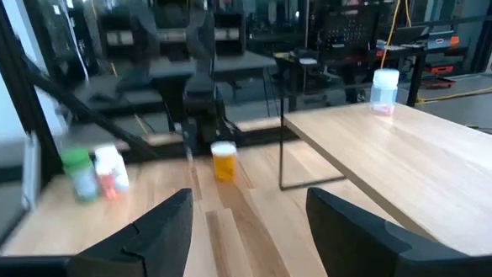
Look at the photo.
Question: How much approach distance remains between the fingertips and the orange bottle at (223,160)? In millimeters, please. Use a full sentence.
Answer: The fingertips would draw even with the orange bottle at (223,160) after a forward move of 386 mm.

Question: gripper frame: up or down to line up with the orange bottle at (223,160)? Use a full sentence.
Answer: In the end effector's frame, the vertical direction toward the orange bottle at (223,160) is down.

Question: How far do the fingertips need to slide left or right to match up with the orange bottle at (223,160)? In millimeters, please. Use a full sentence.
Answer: With respect to the gripper tips, the lateral displacement of the orange bottle at (223,160) is 22 mm to the left.

